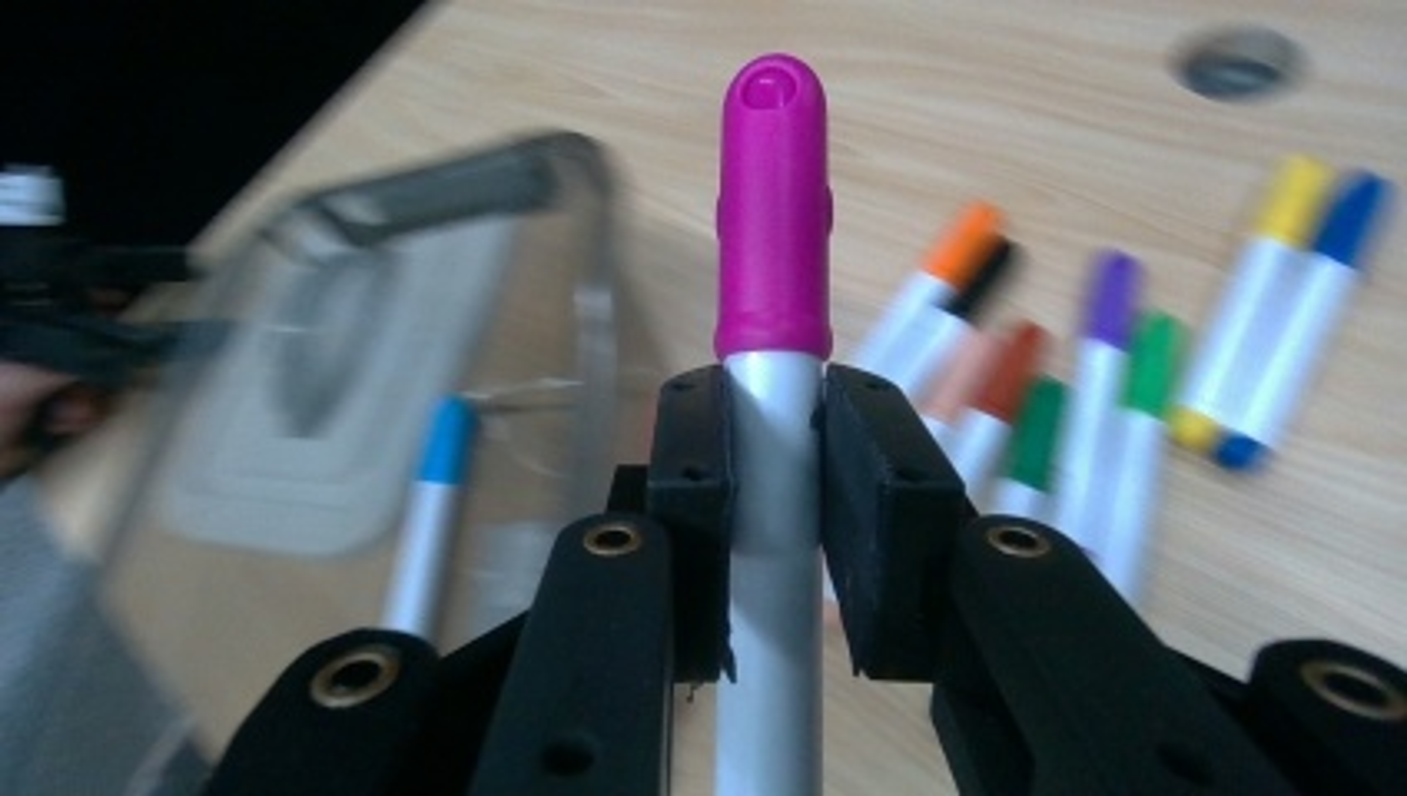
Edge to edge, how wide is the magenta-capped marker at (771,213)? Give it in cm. 1.6 cm
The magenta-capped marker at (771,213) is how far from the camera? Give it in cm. 9.7 cm
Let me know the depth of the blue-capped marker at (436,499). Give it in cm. 33.4 cm
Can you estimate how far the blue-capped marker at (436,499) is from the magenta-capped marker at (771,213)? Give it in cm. 28.1 cm
